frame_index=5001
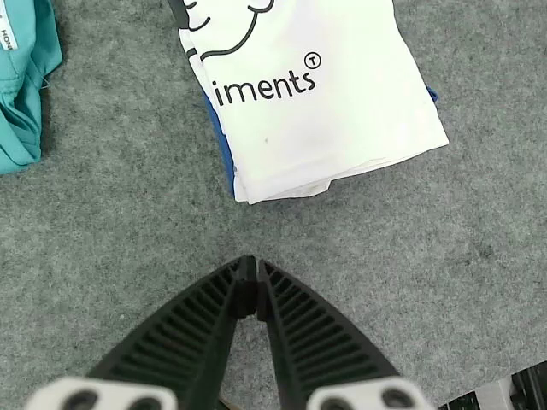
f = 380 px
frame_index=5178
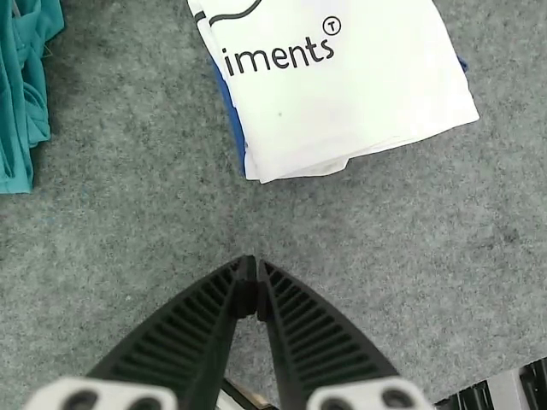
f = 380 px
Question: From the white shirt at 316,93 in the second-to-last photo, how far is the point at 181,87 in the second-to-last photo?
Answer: about 10 cm

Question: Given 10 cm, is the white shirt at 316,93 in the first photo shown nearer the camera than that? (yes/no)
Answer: no

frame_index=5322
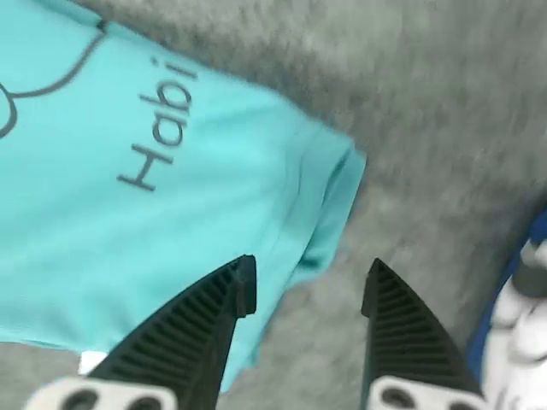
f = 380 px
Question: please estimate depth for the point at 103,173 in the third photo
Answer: about 17 cm

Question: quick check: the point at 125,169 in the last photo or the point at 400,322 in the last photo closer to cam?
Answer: the point at 400,322 in the last photo

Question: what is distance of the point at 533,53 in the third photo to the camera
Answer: about 16 cm

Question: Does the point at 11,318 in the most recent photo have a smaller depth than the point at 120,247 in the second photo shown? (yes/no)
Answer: yes

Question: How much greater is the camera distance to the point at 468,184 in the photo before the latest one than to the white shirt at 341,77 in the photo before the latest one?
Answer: about 5 cm

